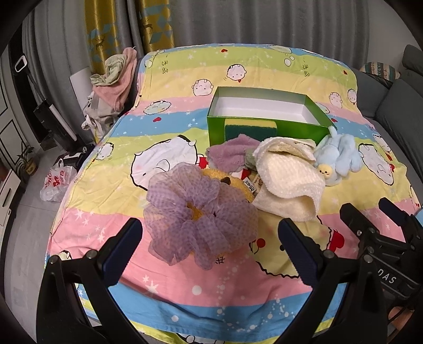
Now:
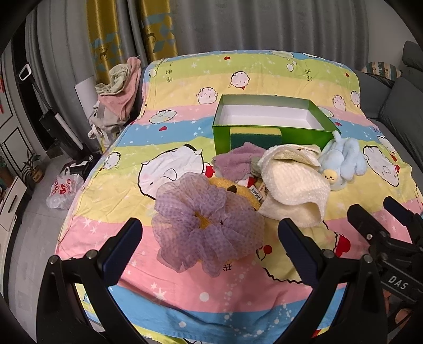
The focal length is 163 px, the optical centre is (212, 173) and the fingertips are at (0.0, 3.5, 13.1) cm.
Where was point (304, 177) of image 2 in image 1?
[299, 171]
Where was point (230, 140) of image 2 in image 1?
[225, 132]
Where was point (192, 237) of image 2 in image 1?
[184, 229]
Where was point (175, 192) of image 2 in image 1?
[167, 182]
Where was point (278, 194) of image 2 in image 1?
[273, 186]
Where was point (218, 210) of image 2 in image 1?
[211, 202]
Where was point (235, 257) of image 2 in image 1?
[228, 249]
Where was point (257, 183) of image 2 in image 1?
[251, 175]
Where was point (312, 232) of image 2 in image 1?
[306, 226]
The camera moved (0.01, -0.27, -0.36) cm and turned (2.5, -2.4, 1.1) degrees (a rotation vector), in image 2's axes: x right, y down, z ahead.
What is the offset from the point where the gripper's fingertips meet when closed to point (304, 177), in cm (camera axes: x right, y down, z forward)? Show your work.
Match in image 1: (299, 171)
Lens distortion: too large to triangulate
Estimated depth: about 17.7 cm
Right of the camera: about 11.3 cm
Down from the camera: about 0.5 cm
Offset = (right, down, depth) - fingertips = (11.3, 0.5, 17.7) - (0.0, 3.5, 13.1) = (11.3, -3.0, 4.6) cm
Would the fingertips close on that exact spot? no
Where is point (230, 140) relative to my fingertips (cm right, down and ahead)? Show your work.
Match in image 1: (225, 132)
Lens distortion: small
Without the rotation = (225, 132) rotated by (-2.5, 2.4, -1.1) degrees = (231, 139)
Shift in x = 231 - 230 = 1 px, too small to triangulate
Estimated depth: about 27.6 cm
Right of the camera: about 3.2 cm
Down from the camera: about -5.6 cm
Offset = (right, down, depth) - fingertips = (3.2, -5.6, 27.6) - (0.0, 3.5, 13.1) = (3.2, -9.1, 14.5) cm
Would the fingertips close on that exact spot? no
